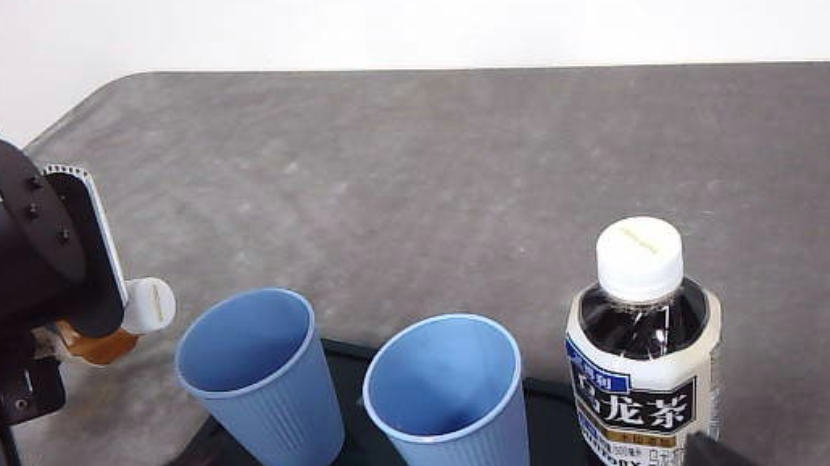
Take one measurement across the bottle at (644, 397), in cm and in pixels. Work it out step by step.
Actual span ≈ 5.5 cm
Opposite edges: (576, 397), (717, 397)
Span in the image = 717 - 576 = 141 px
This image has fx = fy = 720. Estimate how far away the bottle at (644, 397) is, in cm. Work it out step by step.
Depth = focal length · actual span / span in the image = 720 · 5.5 / 141 = 28.1 cm
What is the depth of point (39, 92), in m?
1.042
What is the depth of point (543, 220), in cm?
60.1
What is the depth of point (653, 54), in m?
0.729
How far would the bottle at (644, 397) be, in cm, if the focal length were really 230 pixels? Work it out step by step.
Depth = focal length · actual span / span in the image = 230 · 5.5 / 141 = 9.0 cm
